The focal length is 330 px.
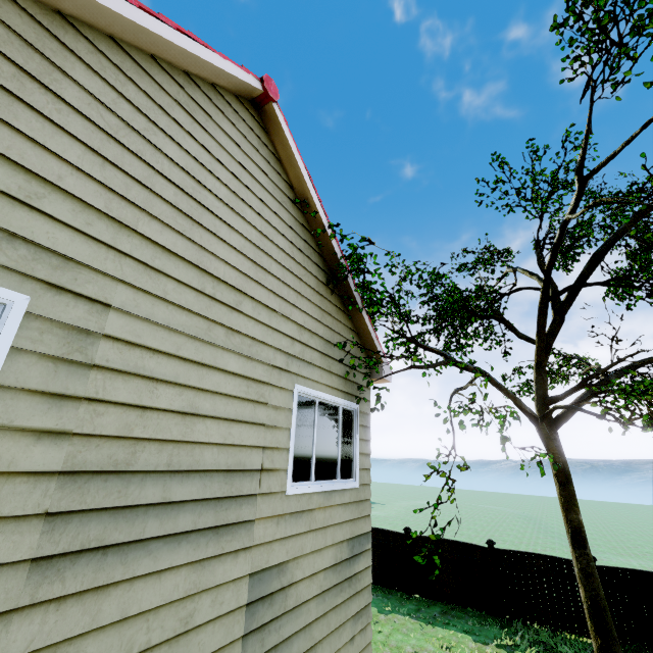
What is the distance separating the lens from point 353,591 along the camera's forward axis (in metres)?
4.98

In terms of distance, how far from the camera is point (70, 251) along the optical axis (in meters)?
2.50

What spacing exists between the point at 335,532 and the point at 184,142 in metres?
5.50

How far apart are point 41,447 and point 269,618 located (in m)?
3.02

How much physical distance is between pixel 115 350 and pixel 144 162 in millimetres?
1851

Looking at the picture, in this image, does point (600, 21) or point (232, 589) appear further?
point (600, 21)

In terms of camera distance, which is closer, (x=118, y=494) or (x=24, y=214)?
(x=24, y=214)

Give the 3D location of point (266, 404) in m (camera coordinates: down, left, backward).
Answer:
(0.97, 0.74, -4.06)

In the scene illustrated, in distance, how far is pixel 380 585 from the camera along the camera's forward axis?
40.6 ft

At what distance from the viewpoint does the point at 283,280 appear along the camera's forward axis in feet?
15.5

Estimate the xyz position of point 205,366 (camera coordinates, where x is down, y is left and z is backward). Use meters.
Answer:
(0.42, 1.25, -3.39)

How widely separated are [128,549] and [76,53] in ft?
13.4

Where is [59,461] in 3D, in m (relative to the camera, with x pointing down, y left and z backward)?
(0.93, 1.83, -2.24)

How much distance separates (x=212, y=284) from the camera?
11.9 feet

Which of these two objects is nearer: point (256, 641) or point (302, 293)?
point (256, 641)

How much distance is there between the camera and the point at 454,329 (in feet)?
35.2

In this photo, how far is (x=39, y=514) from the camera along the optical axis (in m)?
2.12

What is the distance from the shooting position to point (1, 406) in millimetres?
2045

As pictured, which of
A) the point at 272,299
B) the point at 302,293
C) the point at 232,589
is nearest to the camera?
the point at 232,589

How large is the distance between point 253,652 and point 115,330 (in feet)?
11.4

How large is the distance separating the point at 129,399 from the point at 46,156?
196 cm

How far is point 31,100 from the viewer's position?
244 cm

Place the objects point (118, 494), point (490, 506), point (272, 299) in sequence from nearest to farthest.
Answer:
point (118, 494) < point (272, 299) < point (490, 506)
